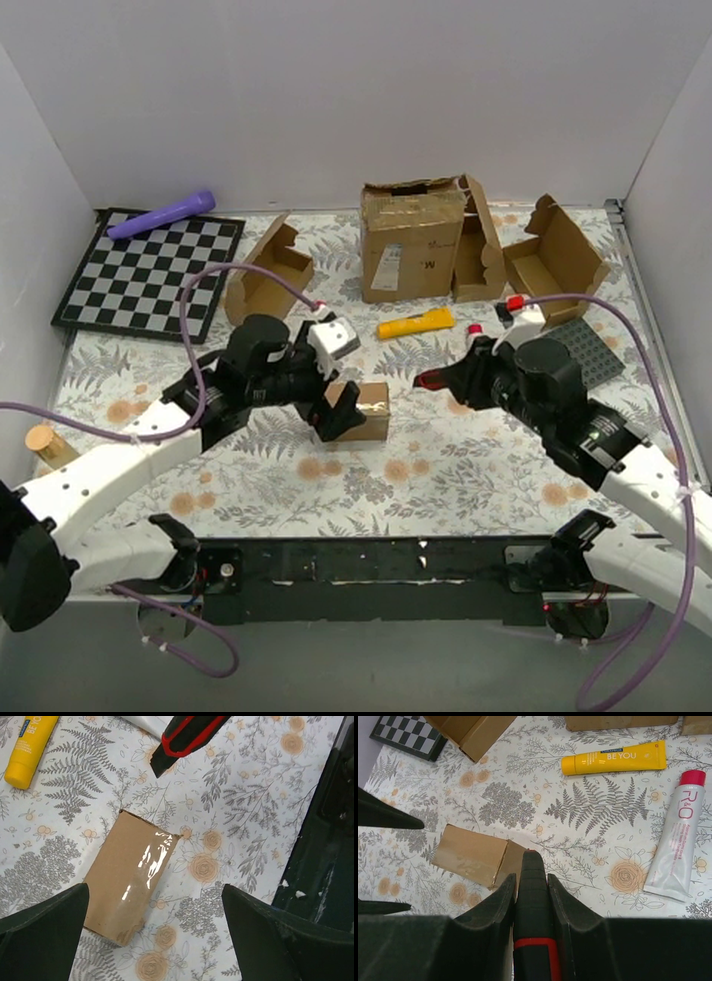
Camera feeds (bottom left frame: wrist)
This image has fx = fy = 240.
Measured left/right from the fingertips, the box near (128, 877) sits 2.5 cm to the left.
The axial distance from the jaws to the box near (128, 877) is 3.9 cm.
